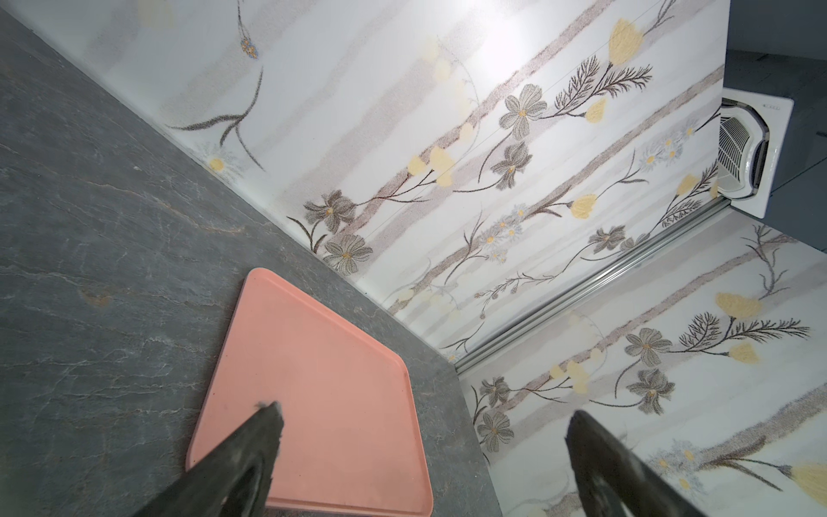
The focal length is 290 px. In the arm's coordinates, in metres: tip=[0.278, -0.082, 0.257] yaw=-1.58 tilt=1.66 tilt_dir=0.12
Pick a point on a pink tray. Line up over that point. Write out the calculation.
Pink tray: at (297, 358)
Where the gripper would land: below the picture
Offset right in the picture ≈ 0.038 m
Offset up in the picture ≈ 0.267 m
Picture right, in the arm's axes = (cos(yaw), sin(yaw)) = (cos(-1.58), sin(-1.58)) = (-0.009, -1.000)
Picture up, in the arm's axes = (-sin(yaw), cos(yaw)) = (1.000, -0.009)
Move = offset right × picture right + offset up × picture up = 0.038 × (-0.009, -1.000) + 0.267 × (1.000, -0.009) = (0.267, -0.040) m
Target = tip + move = (0.278, -0.082) + (0.267, -0.040) = (0.545, -0.122) m
Distance to move = √(0.267² + (-0.040)²) = 0.270 m
Lined up already (within 0.02 m)? 0.270 ≥ 0.02, so no
